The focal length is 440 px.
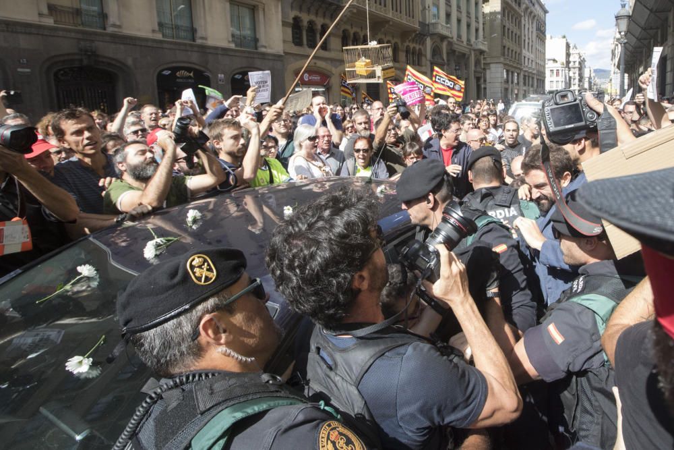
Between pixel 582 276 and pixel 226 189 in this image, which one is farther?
pixel 226 189

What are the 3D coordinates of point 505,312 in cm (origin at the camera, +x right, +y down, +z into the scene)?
(88, 45, 227)

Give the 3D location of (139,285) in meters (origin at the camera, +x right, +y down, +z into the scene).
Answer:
(-0.62, 0.19, 1.37)

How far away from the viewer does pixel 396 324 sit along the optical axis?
1840mm

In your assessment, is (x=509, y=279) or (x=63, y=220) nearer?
(x=509, y=279)

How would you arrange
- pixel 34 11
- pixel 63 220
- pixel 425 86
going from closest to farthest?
pixel 63 220
pixel 425 86
pixel 34 11

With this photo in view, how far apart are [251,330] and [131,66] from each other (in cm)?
1620

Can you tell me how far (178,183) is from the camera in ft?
12.2

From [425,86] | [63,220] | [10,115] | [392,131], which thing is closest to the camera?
[63,220]

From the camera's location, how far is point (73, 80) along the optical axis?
14047 millimetres

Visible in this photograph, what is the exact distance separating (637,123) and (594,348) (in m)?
8.85

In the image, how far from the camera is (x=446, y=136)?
18.0 feet

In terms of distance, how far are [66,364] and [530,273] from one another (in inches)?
99.6

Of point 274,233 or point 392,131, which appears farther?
point 392,131

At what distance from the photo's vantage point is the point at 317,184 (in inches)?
131

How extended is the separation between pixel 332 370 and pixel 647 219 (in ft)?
3.60

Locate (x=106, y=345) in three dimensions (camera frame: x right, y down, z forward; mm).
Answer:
(-874, 457, 1656)

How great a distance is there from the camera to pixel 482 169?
129 inches

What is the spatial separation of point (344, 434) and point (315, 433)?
0.28 feet

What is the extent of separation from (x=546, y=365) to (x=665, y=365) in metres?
1.17

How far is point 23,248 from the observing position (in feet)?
8.25

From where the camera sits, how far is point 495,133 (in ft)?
34.0

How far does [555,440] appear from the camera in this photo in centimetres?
204
